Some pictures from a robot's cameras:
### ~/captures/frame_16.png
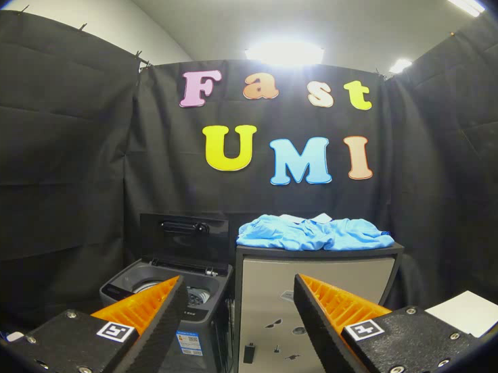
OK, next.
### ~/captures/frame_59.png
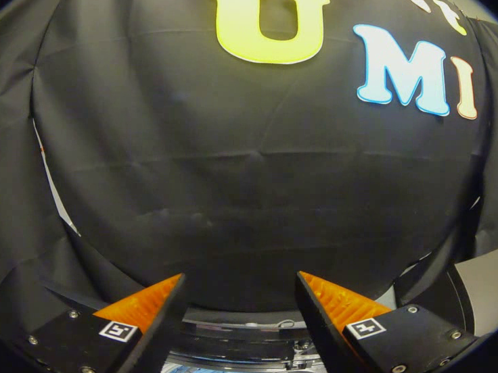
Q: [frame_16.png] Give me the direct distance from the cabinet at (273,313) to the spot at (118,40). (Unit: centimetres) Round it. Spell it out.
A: Two hundred twenty-two centimetres
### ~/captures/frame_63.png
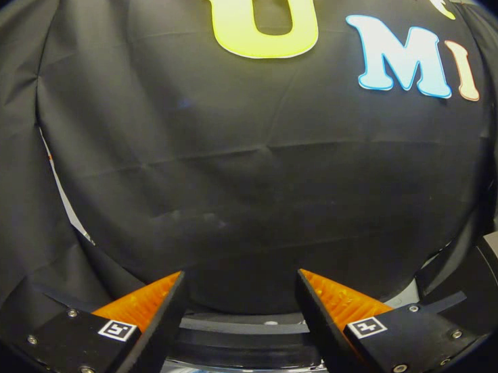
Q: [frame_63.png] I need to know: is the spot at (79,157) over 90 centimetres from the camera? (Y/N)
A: N
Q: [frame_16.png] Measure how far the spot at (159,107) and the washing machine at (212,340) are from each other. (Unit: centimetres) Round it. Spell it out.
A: One hundred thirty-nine centimetres
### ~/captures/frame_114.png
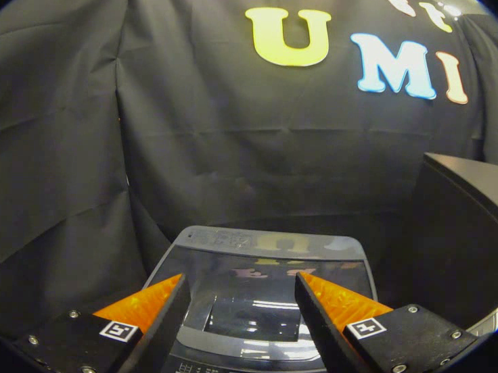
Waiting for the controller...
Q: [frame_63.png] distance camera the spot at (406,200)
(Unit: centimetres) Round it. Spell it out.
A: Sixty-four centimetres
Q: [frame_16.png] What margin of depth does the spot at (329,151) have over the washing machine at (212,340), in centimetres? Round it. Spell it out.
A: Seventy-four centimetres
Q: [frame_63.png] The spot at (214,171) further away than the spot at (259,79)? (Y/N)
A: Y
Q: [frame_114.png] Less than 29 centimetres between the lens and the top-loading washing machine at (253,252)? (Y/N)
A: N
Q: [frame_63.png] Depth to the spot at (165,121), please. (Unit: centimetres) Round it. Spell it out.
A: Fifty centimetres
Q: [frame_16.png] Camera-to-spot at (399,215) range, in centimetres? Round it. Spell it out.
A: One hundred ten centimetres
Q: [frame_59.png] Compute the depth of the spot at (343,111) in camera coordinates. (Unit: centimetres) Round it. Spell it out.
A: Fifty-four centimetres
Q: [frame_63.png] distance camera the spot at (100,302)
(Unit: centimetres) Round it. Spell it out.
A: Fifty-one centimetres
